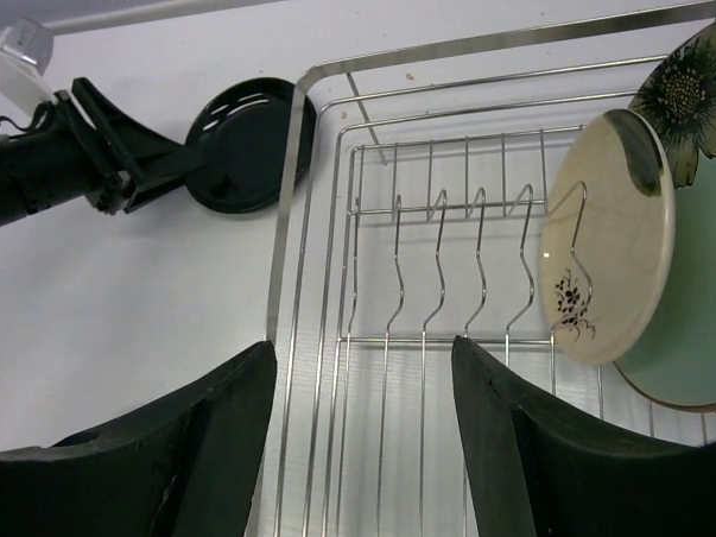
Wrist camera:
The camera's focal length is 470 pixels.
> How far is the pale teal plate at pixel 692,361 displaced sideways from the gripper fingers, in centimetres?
15.6 cm right, more or less.
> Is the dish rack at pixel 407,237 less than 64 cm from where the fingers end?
Yes.
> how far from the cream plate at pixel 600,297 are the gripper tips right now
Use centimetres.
About 18.0 cm from the cream plate at pixel 600,297.
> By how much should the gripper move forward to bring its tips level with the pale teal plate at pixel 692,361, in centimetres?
The pale teal plate at pixel 692,361: 3.5 cm.
